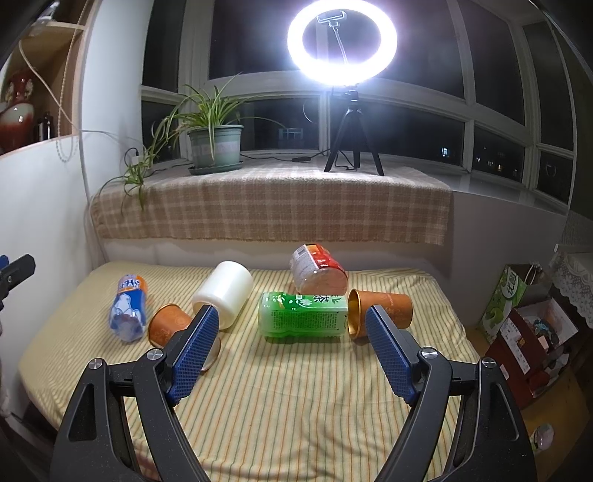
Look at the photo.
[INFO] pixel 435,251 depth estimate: 0.453 metres
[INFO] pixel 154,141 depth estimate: 0.387 metres
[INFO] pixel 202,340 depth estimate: 0.091 metres
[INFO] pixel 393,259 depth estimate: 0.466 metres
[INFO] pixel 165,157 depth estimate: 0.945 metres
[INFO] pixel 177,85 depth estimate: 0.852 metres
